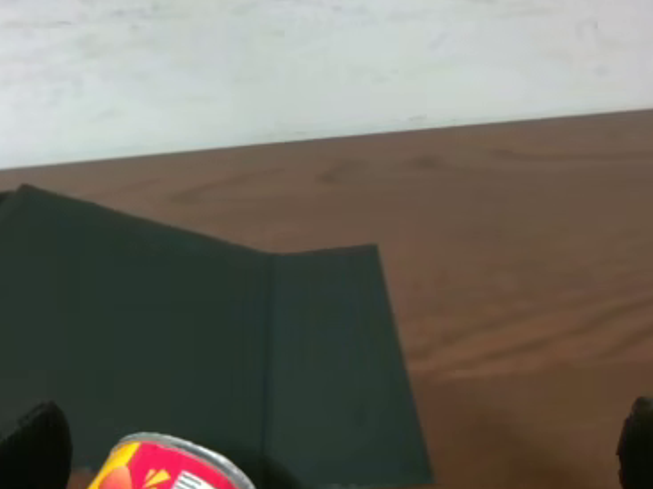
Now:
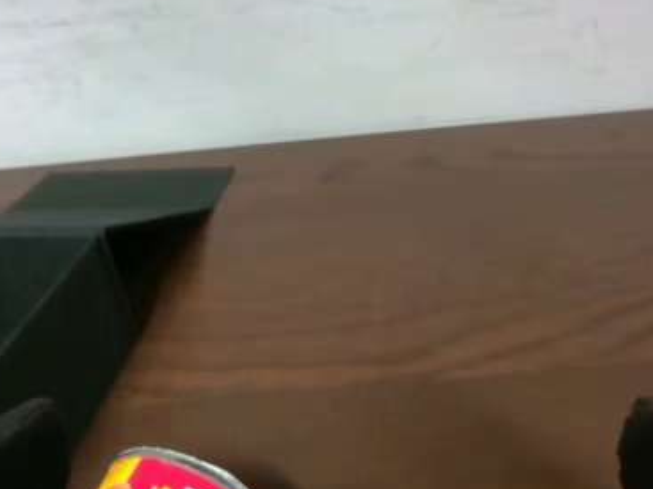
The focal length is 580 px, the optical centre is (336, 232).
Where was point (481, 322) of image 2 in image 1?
[480, 322]
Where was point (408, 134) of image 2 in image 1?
[408, 134]
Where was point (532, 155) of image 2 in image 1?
[532, 155]
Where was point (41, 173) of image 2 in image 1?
[40, 173]
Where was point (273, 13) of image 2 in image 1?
[272, 13]
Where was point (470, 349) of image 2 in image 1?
[469, 348]
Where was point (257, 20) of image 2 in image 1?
[256, 20]
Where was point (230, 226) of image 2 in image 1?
[229, 226]
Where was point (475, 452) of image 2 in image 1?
[474, 451]
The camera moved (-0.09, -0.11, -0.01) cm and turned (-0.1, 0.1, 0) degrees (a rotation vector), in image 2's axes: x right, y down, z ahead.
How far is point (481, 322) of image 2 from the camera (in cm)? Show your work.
Match in image 1: (480, 322)
Lens distortion: small
With the camera's turn undone = (480, 322) rotated by (0.1, -0.1, 0) degrees = (479, 321)
Shift in x = 479 - 481 = -2 px, too small to triangulate
Estimated depth ≈ 35.2 cm
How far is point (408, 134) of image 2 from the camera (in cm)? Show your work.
Match in image 1: (408, 134)
Lens distortion: small
With the camera's turn undone = (408, 134) rotated by (0.1, -0.1, 0) degrees = (407, 133)
Shift in x = 407 - 408 = -1 px, too small to triangulate
Estimated depth ≈ 60.0 cm
